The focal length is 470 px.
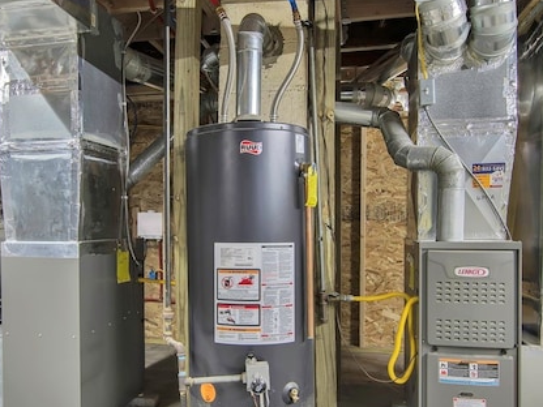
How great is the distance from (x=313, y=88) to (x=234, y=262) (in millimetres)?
1070

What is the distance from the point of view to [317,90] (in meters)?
2.60

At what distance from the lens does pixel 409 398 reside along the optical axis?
2.62 metres

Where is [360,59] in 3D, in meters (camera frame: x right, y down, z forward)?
(0.77, -1.25, 4.27)

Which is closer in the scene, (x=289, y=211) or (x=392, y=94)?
(x=289, y=211)

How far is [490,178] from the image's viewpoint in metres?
2.36

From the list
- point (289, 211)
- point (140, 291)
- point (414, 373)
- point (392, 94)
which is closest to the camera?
point (289, 211)

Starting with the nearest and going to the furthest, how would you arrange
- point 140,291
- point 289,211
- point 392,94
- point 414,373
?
point 289,211 < point 414,373 < point 140,291 < point 392,94

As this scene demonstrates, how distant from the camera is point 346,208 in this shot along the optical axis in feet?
14.9

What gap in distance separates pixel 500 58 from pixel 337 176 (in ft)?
3.43

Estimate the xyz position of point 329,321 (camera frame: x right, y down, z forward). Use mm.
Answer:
(309, 637, 2520)

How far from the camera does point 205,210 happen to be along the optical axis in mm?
2019

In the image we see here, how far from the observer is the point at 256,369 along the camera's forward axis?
1890 mm

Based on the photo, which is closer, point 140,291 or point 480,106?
point 480,106

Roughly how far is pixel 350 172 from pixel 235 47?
2.47 m

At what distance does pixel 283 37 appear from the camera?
258cm

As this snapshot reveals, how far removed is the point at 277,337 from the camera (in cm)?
196

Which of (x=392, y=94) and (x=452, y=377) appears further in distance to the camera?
(x=392, y=94)

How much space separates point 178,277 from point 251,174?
86cm

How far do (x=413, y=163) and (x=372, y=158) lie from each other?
6.79 ft

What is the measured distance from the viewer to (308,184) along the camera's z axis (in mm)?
2012

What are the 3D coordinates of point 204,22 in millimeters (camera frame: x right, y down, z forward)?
(-455, -1204, 3206)

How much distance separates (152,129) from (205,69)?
195 centimetres
